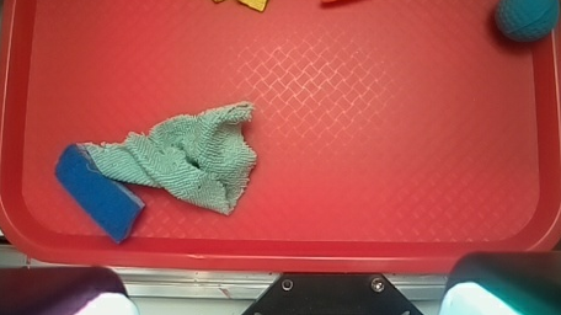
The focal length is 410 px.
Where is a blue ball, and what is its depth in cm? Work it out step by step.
Position in the image: (527, 14)
Edge pixels: (496, 12), (559, 12)
Size in the image = 559 - 496 = 63 px
Actual size: about 4.1 cm
Depth = focal length * actual size / size in the image = 410 * 4.1 / 63 = 26.7 cm
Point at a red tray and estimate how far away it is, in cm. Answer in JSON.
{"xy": [409, 133], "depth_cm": 28.4}
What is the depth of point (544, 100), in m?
0.277
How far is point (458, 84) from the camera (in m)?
0.286
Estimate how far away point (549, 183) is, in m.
0.271
